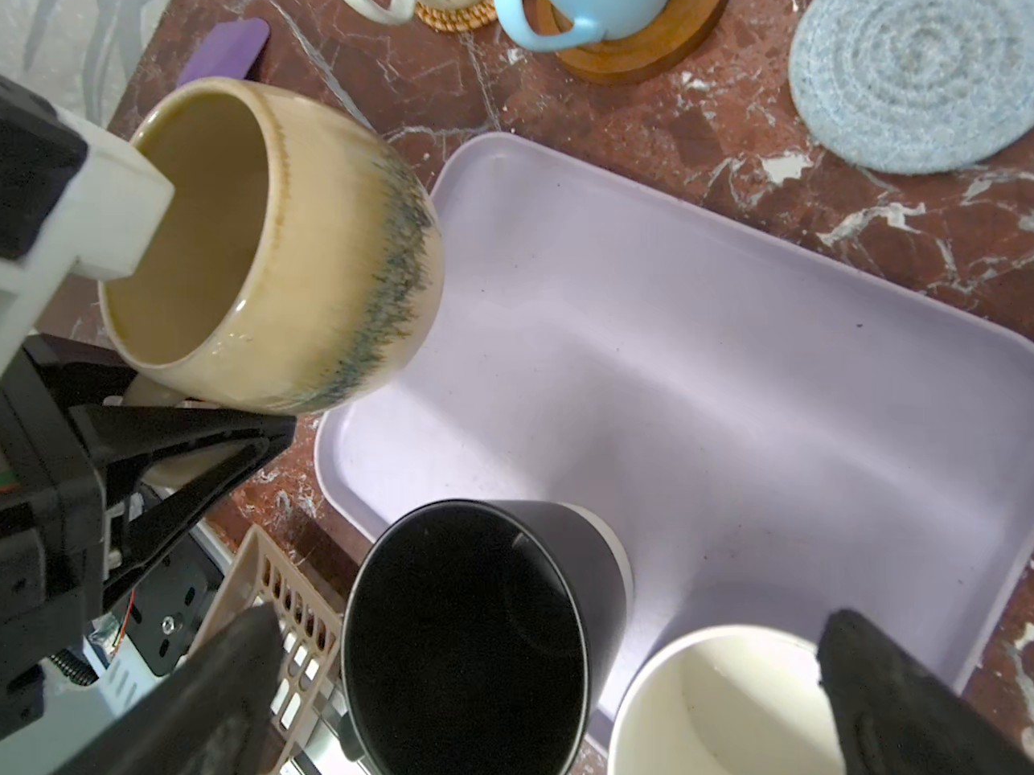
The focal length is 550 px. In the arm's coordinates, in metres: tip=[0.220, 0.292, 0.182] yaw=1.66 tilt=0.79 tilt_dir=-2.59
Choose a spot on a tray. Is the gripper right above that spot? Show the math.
Tray: at (817, 441)
Going straight down, the gripper lands at: (689, 522)
Offset right in the image ≈ 0.056 m
Offset up in the image ≈ 0.033 m
Image right, in the arm's axes = (cos(yaw), sin(yaw)) = (cos(1.66), sin(1.66)) = (-0.089, 0.996)
Image up, in the arm's axes = (-sin(yaw), cos(yaw)) = (-0.996, -0.089)
Move = offset right * image right + offset up * image up = 0.056 * (-0.089, 0.996) + 0.033 * (-0.996, -0.089) = (-0.038, 0.053) m
Target = tip + move = (0.220, 0.292) + (-0.038, 0.053) = (0.182, 0.345) m
Length of the move = sqrt((-0.038)^2 + 0.053^2) = 0.065 m
Lined up (within 0.02 m)? 0.065 >= 0.02, so no
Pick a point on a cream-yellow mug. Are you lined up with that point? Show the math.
Cream-yellow mug: at (276, 304)
Going straight down, the gripper lands at: (689, 522)
Offset right in the image ≈ -0.080 m
Offset up in the image ≈ 0.065 m
Image right, in the arm's axes = (cos(yaw), sin(yaw)) = (cos(1.66), sin(1.66)) = (-0.089, 0.996)
Image up, in the arm's axes = (-sin(yaw), cos(yaw)) = (-0.996, -0.089)
Move = offset right * image right + offset up * image up = -0.080 * (-0.089, 0.996) + 0.065 * (-0.996, -0.089) = (-0.058, -0.085) m
Target = tip + move = (0.220, 0.292) + (-0.058, -0.085) = (0.162, 0.207) m
Length of the move = sqrt((-0.058)^2 + (-0.085)^2) = 0.103 m
Lined up (within 0.02 m)? 0.103 >= 0.02, so no
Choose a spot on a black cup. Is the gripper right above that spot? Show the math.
Black cup: at (485, 618)
Going straight down, the gripper lands at: (689, 522)
Offset right in the image ≈ -0.090 m
Offset up in the image ≈ -0.040 m
Image right, in the arm's axes = (cos(yaw), sin(yaw)) = (cos(1.66), sin(1.66)) = (-0.089, 0.996)
Image up, in the arm's axes = (-sin(yaw), cos(yaw)) = (-0.996, -0.089)
Move = offset right * image right + offset up * image up = -0.090 * (-0.089, 0.996) + (-0.040) * (-0.996, -0.089) = (0.048, -0.086) m
Target = tip + move = (0.220, 0.292) + (0.048, -0.086) = (0.268, 0.206) m
Length of the move = sqrt(0.048^2 + (-0.086)^2) = 0.098 m
Lined up (within 0.02 m)? 0.098 >= 0.02, so no
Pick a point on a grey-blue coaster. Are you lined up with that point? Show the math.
Grey-blue coaster: at (929, 59)
Going straight down, the gripper lands at: (689, 522)
Offset right in the image ≈ 0.116 m
Offset up in the image ≈ 0.186 m
Image right, in the arm's axes = (cos(yaw), sin(yaw)) = (cos(1.66), sin(1.66)) = (-0.089, 0.996)
Image up, in the arm's axes = (-sin(yaw), cos(yaw)) = (-0.996, -0.089)
Move = offset right * image right + offset up * image up = 0.116 * (-0.089, 0.996) + 0.186 * (-0.996, -0.089) = (-0.196, 0.099) m
Target = tip + move = (0.220, 0.292) + (-0.196, 0.099) = (0.024, 0.391) m
Length of the move = sqrt((-0.196)^2 + 0.099^2) = 0.220 m
Lined up (within 0.02 m)? 0.220 >= 0.02, so no
